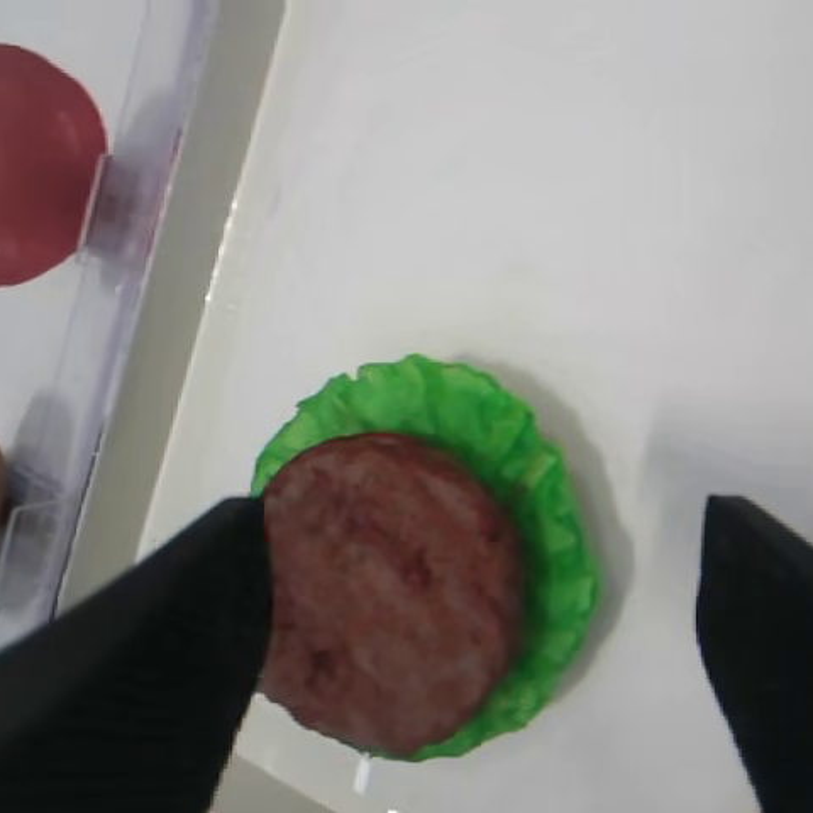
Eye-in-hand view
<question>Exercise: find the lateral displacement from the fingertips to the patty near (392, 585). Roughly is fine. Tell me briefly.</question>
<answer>2 centimetres to the left.</answer>
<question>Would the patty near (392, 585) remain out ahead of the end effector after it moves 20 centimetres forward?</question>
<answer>Nope.</answer>
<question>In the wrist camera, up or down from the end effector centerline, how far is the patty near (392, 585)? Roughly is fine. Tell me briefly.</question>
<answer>A correction of 6 centimetres down.</answer>
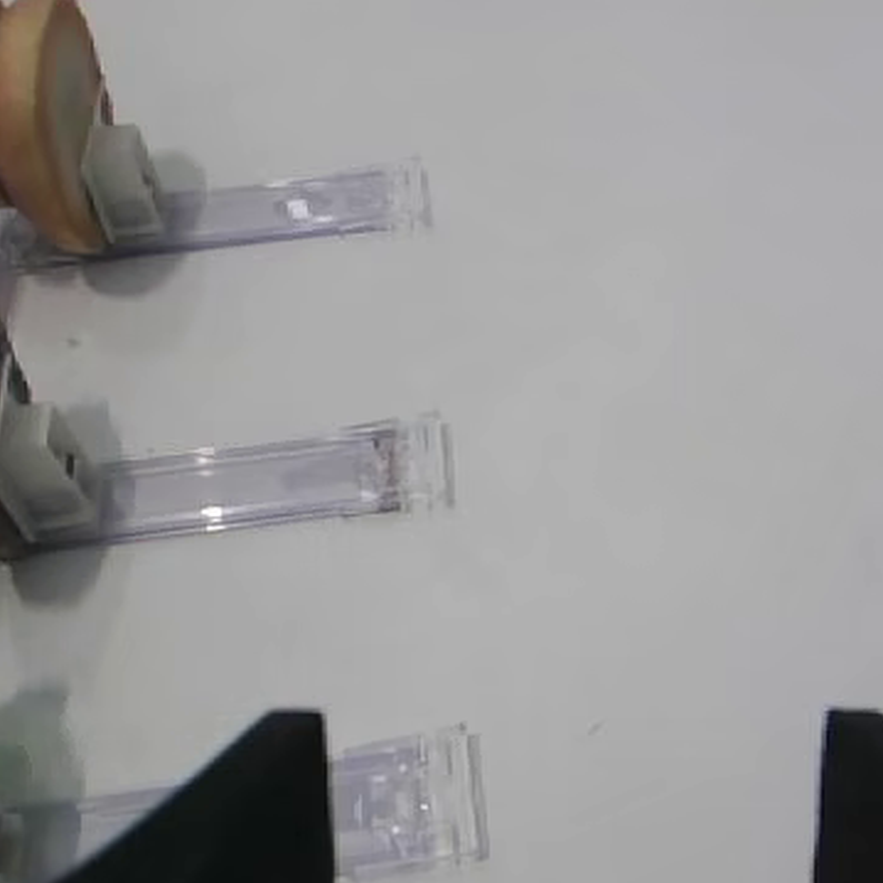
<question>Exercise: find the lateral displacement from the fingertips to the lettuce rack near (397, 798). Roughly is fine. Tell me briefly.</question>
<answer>5 centimetres to the left.</answer>
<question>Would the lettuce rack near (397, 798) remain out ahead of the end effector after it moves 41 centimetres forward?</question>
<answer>Nope.</answer>
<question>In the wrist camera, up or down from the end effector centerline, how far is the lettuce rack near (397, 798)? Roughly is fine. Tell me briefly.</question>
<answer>A correction of 13 centimetres down.</answer>
